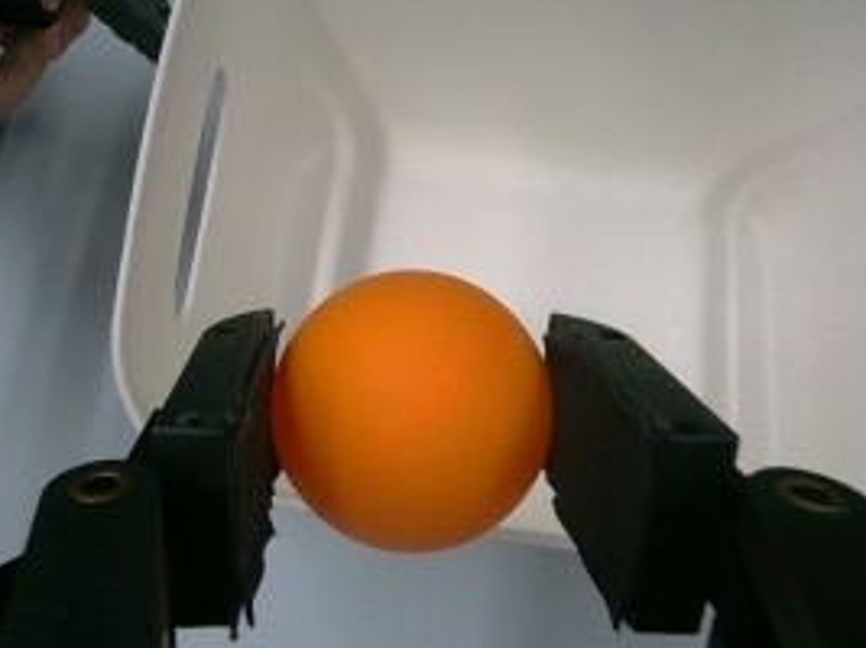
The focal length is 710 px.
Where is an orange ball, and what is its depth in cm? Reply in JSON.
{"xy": [410, 400], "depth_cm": 7.1}
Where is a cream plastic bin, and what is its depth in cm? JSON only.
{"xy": [663, 127], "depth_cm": 30.6}
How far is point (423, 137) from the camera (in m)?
0.327
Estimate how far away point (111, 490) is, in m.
0.068
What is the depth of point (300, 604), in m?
0.282
